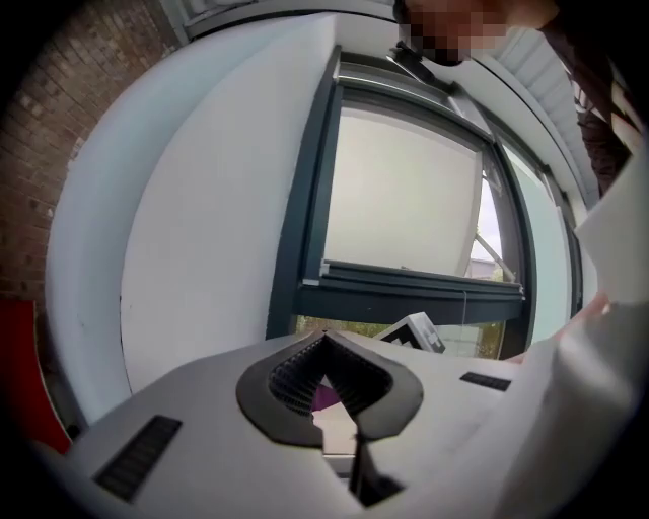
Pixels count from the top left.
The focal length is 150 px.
Please tell me the depth of pixel (308, 190) as seen from the camera.
281 mm.
Please tell me the depth of pixel (314, 147) as seen from the camera.
302 mm.
Please tell me the depth of pixel (434, 147) as seen from the camera.
518 mm.
Please tell me the depth of pixel (263, 293) as seen from the camera.
228 mm.
Please tell me the depth of pixel (430, 314) as seen from the camera.
289 mm.
Please tell me the depth of pixel (361, 125) as seen from the camera.
516 mm.
depth of pixel (422, 249)
617 mm.
How far is pixel (430, 314) away from pixel (422, 249)?
420 mm.
